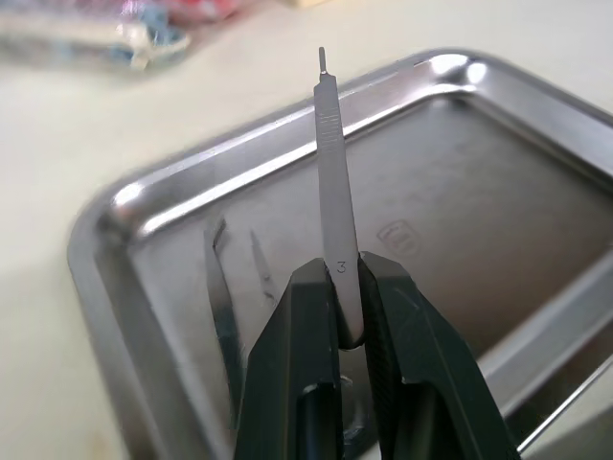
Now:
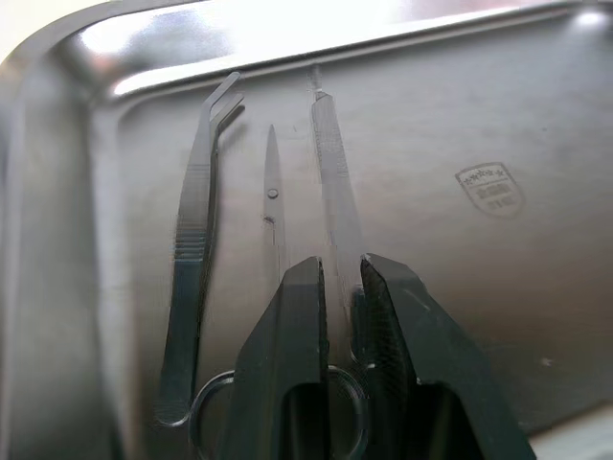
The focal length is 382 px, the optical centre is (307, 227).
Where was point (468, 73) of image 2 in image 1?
[371, 160]
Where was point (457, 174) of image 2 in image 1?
[377, 234]
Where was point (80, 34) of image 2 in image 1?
[113, 199]
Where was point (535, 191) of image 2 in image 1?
[428, 232]
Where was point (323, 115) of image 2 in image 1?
[284, 213]
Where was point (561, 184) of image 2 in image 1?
[443, 223]
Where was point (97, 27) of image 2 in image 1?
[123, 190]
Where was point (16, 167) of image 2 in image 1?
[99, 298]
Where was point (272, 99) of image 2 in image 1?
[247, 209]
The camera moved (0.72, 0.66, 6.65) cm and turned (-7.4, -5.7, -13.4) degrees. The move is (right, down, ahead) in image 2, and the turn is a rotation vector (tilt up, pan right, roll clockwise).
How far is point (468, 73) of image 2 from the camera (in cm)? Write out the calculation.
In image 1: (371, 160)
Lens distortion: small
Without the rotation = (371, 160) rotated by (7.4, 5.7, 13.4) degrees = (434, 128)
Parallax in y = 128 − 73 = 55 px
Pixels from centre = 128 − 227 = -99 px
Depth = (focal length × move down − pixels from centre × move ahead) / parallax = (382 × 0.66 − (-99) × 6.65) / 55 = (252.12 − (-658.35)) / 55 = 910.47 / 55 = 16.6 cm
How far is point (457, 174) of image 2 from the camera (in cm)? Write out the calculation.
In image 1: (377, 234)
Lens distortion: small
Without the rotation = (377, 234) rotated by (7.4, 5.7, 13.4) degrees = (419, 206)
Parallax in x = 419 − 457 = -38 px
Pixels from centre = 419 − 307 = 112 px
Depth = (focal length × move right − pixels from centre × move ahead) / parallax = (382 × 0.72 − 112 × 6.65) / (-38) = (275.04 − 744.8) / (-38) = -469.76 / (-38) = 12.4 cm
